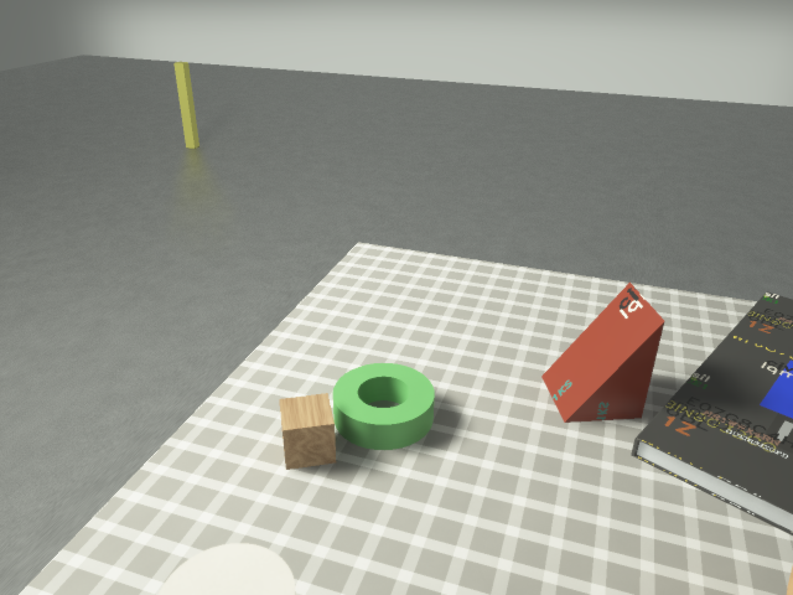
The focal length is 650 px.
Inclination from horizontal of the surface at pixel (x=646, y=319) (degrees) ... 55°
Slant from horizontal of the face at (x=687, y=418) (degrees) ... 0°
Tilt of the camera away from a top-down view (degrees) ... 61°
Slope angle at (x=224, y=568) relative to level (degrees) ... 0°
